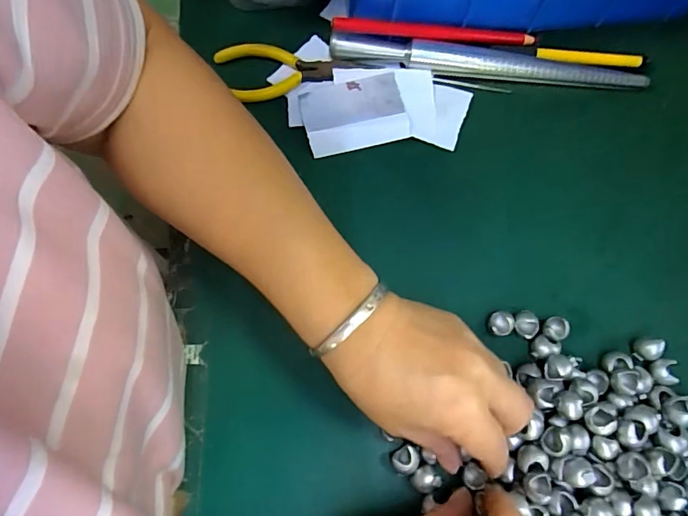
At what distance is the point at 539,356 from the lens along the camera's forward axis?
298 mm

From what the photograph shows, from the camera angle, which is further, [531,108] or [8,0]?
[531,108]

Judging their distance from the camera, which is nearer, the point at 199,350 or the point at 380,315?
the point at 380,315

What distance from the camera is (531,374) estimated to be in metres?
0.29

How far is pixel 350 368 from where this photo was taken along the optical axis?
0.769ft

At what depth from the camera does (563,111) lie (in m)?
0.35

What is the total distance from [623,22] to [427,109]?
176 mm

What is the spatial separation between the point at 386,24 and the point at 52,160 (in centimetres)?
24.8

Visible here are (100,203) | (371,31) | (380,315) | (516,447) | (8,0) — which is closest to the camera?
(8,0)

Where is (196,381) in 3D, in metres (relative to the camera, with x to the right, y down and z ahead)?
(-0.097, 0.081, 0.300)

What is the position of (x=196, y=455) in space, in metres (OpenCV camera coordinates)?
(-0.092, 0.124, 0.288)

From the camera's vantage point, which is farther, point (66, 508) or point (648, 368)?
point (648, 368)

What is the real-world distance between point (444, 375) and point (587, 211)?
190 mm

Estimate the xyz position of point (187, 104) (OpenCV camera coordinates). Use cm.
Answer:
(-8.0, -7.9, 23.5)

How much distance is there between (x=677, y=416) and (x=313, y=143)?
29.2cm

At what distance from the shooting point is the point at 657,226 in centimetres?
33.1

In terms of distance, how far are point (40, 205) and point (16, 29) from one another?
6.1 cm

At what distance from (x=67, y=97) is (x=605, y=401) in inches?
13.19

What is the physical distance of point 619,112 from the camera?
34.8 cm

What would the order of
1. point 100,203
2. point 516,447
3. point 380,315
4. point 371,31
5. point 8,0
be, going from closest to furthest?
point 8,0 < point 100,203 < point 380,315 < point 516,447 < point 371,31

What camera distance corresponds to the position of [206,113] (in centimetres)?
23.9

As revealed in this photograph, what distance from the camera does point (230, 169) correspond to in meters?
0.24

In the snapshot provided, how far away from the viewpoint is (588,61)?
356mm
